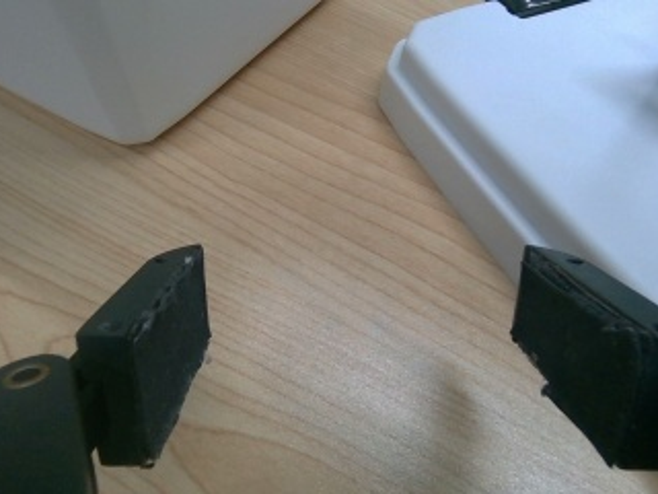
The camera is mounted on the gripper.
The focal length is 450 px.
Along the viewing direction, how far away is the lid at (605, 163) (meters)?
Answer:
It's about 0.132 m away.
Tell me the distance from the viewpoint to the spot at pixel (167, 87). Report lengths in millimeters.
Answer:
The spot at pixel (167, 87) sits about 150 mm away.
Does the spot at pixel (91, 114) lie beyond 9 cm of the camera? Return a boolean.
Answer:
True
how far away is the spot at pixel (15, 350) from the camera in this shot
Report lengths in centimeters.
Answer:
I'd say 12.4 cm.
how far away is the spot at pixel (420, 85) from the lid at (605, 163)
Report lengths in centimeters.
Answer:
Best guess: 6.5 cm.
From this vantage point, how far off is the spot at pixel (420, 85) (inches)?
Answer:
The spot at pixel (420, 85) sits about 6.2 in away.
